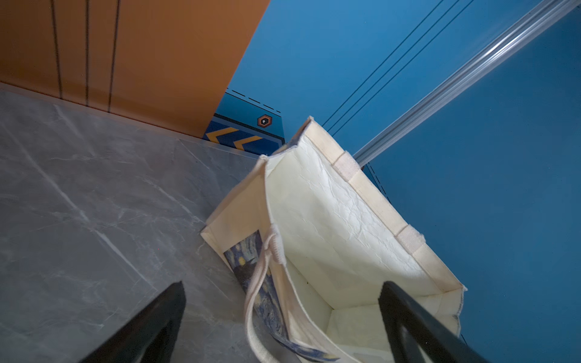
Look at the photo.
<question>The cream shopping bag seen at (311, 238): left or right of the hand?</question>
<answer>Right.</answer>
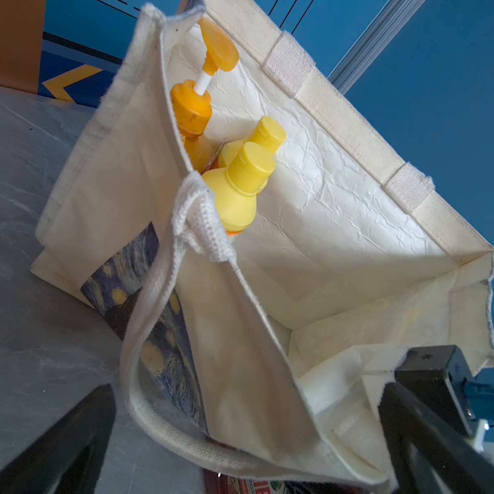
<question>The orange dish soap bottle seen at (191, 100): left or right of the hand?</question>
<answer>Left.</answer>
